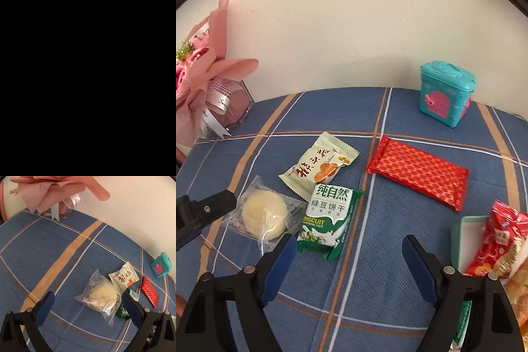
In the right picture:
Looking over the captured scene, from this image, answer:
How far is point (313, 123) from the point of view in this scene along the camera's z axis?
27.4cm

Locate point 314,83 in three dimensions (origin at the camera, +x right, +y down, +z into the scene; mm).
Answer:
(-84, -215, 336)

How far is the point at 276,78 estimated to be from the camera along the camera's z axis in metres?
0.332

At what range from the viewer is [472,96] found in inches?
10.06

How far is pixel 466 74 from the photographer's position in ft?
0.559

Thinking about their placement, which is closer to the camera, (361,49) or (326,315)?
(326,315)

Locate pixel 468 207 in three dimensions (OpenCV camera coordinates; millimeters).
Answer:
(133, 33, 154)

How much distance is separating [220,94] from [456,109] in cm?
41.3

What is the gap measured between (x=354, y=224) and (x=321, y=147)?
0.111m

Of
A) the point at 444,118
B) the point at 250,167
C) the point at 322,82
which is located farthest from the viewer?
the point at 322,82

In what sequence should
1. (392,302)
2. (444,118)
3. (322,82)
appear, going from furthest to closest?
1. (322,82)
2. (444,118)
3. (392,302)

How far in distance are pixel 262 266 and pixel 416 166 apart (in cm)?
17.5

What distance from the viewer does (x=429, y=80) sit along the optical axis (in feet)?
0.625

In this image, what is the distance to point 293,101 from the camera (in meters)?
0.338

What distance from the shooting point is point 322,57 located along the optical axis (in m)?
0.279

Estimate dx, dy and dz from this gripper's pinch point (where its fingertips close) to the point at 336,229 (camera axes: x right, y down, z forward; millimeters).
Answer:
(-11, 0, 20)

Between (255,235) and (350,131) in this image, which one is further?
(350,131)

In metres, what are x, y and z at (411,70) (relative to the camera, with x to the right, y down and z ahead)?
(0.117, -0.209, 0.265)

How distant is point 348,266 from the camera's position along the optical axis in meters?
0.148

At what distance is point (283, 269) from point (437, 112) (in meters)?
0.275

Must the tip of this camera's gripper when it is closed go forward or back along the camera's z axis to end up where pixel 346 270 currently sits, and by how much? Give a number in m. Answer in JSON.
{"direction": "forward", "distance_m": 0.020}

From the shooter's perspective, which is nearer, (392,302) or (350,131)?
(392,302)

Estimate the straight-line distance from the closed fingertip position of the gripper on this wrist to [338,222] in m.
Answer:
0.026

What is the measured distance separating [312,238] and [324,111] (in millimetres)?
228

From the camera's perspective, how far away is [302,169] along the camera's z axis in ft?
0.646

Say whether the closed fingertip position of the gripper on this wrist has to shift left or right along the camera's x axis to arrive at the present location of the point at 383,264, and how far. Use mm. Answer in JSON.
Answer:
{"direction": "right", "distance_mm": 34}

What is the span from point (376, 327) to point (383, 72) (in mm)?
396
